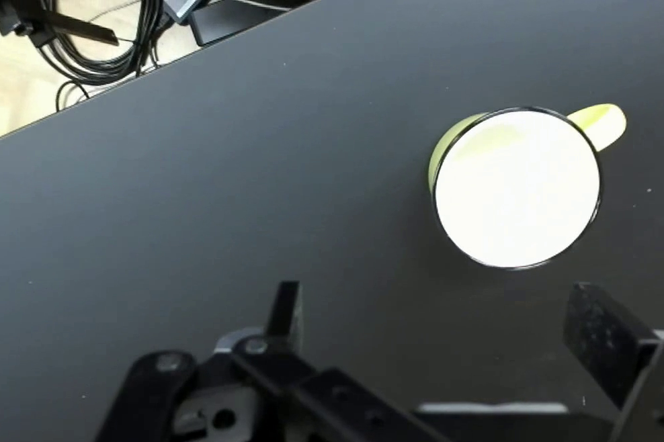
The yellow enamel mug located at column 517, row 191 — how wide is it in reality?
9.8 centimetres

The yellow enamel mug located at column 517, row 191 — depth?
28.7 centimetres

